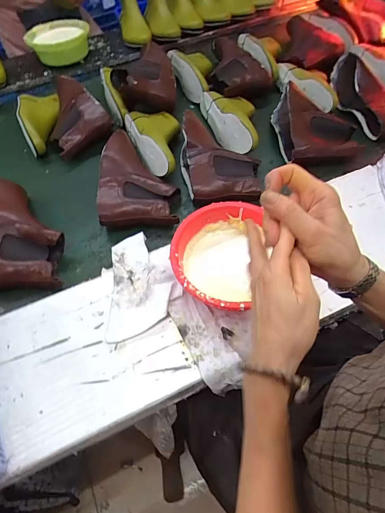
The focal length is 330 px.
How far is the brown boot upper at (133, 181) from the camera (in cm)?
70.8
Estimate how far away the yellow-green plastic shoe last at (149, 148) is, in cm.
76.2
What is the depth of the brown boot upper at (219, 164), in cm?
71.9
